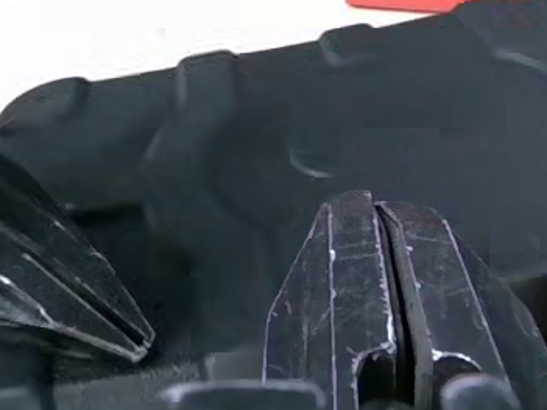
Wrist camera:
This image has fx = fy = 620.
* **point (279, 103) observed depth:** 180 mm
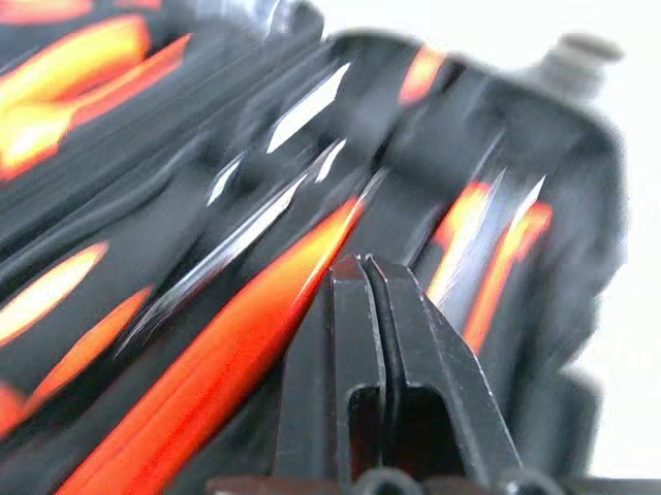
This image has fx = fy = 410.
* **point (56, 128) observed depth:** 118 mm
